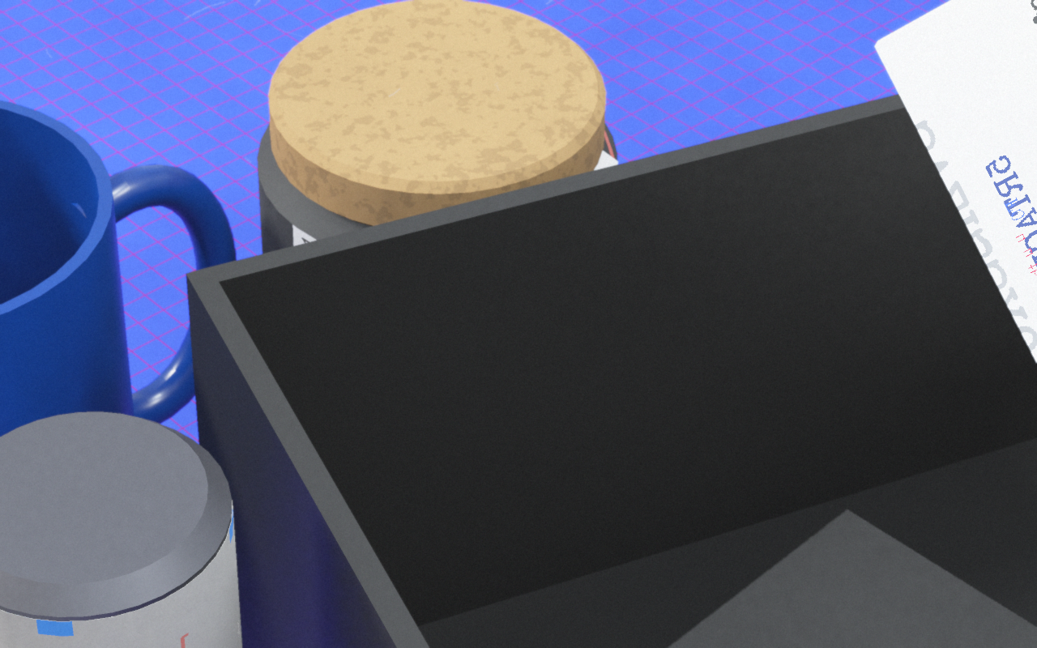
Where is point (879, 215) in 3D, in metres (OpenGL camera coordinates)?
(0.083, 0.025, -0.628)

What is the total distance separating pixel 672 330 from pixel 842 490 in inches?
3.34

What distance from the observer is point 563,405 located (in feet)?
2.040

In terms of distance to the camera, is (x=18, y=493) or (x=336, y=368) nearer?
(x=18, y=493)

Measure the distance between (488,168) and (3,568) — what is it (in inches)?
7.05

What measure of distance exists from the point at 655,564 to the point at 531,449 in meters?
0.056

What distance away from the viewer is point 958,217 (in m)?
0.639

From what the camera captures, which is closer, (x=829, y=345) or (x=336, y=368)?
(x=336, y=368)

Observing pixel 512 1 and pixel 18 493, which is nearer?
pixel 18 493

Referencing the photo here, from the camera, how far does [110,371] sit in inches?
23.83

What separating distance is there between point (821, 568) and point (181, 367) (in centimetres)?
16.3

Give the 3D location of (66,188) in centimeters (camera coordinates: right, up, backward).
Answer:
(-10.3, 3.1, -62.3)

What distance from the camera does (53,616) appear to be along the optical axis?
0.470 m

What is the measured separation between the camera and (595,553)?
0.657m

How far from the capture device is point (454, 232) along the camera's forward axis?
1.893 feet

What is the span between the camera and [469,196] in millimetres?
610

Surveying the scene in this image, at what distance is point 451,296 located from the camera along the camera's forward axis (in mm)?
588

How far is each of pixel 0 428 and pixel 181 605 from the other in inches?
4.61

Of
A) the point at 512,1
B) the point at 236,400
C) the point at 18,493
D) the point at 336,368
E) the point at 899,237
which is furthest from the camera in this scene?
the point at 512,1

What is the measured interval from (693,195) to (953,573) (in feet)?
0.420

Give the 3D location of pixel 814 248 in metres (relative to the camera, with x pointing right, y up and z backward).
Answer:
(0.068, 0.017, -0.625)

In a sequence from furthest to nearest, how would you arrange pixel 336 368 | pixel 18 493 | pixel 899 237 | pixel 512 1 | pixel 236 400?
pixel 512 1
pixel 899 237
pixel 336 368
pixel 236 400
pixel 18 493

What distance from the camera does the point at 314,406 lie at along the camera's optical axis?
590 millimetres
